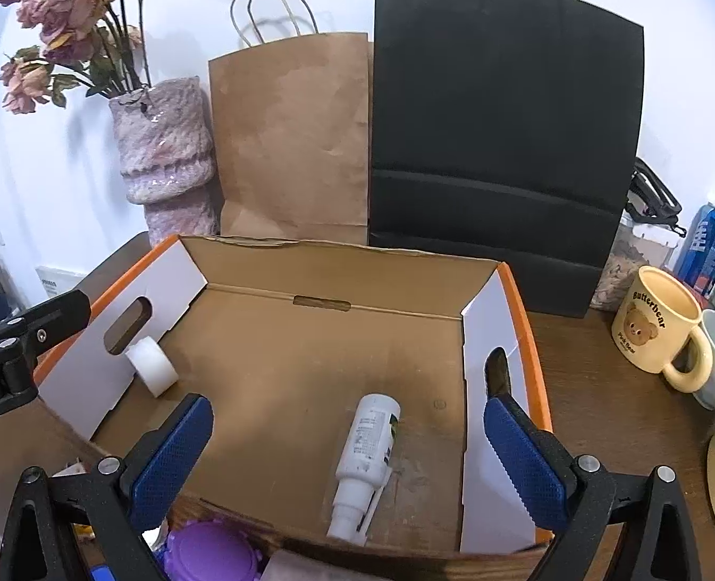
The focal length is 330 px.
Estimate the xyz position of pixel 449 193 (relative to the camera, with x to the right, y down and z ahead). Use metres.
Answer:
(0.082, -0.086, 0.275)

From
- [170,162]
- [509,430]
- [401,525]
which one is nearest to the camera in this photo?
[509,430]

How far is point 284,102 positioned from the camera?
299 millimetres

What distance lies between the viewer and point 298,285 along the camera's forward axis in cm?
31.5

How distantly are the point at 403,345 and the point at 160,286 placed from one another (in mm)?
236

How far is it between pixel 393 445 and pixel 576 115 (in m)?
0.300

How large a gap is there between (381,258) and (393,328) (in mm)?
64

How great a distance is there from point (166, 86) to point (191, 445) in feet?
1.207

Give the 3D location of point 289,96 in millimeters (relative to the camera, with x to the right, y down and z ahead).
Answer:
(-69, -204, 294)

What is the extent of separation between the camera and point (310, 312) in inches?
12.17

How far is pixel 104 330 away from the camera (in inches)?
8.27

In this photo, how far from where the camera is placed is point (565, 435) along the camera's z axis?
19.4 cm

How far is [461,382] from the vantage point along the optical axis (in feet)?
0.787

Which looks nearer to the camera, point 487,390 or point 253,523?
point 253,523

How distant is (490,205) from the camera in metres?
0.271

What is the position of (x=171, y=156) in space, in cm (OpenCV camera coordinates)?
(-21.3, -15.7, 31.0)

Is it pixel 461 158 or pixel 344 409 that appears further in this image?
pixel 461 158

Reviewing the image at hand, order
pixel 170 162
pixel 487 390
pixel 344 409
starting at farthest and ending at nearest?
pixel 170 162, pixel 344 409, pixel 487 390

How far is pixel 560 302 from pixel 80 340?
44.8 cm

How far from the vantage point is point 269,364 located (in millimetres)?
256

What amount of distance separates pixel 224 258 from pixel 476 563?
0.322 meters

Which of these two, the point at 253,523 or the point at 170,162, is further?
the point at 170,162

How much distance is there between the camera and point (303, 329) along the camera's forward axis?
0.950 ft
